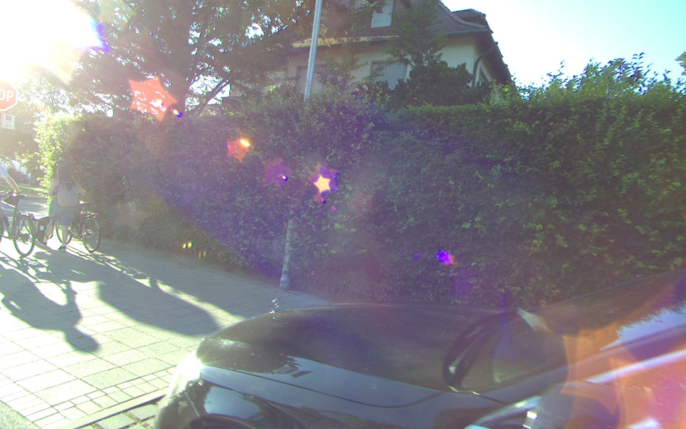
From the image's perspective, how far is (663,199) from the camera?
4098 mm

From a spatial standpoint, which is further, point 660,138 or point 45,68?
point 45,68

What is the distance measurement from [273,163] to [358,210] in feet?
6.05

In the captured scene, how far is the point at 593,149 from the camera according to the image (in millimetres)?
4497

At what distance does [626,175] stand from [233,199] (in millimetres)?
6107

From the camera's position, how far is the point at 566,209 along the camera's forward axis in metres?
4.70

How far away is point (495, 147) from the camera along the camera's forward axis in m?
5.19

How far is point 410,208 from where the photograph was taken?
6045 millimetres

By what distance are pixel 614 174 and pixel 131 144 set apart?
918cm

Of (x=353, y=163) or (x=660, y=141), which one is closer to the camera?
(x=660, y=141)

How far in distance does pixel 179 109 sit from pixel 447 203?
38.0 feet

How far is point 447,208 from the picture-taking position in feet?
18.3

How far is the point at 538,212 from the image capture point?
4.87 metres

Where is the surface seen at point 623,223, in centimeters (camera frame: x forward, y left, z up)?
(436, -298, -9)

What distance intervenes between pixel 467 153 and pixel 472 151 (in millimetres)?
72

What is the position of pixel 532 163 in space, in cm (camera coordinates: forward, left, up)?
(491, -223, 58)

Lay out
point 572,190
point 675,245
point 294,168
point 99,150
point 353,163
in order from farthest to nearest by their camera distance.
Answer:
point 99,150, point 294,168, point 353,163, point 572,190, point 675,245

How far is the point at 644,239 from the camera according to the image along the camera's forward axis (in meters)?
4.32

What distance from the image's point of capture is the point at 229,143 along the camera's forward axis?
25.7 ft

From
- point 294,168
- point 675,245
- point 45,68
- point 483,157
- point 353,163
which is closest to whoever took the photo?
point 675,245

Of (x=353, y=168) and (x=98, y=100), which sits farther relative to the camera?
(x=98, y=100)

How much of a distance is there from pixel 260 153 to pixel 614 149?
5.22 meters

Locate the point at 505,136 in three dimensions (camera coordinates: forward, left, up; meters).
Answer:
(5.14, -2.00, 0.92)
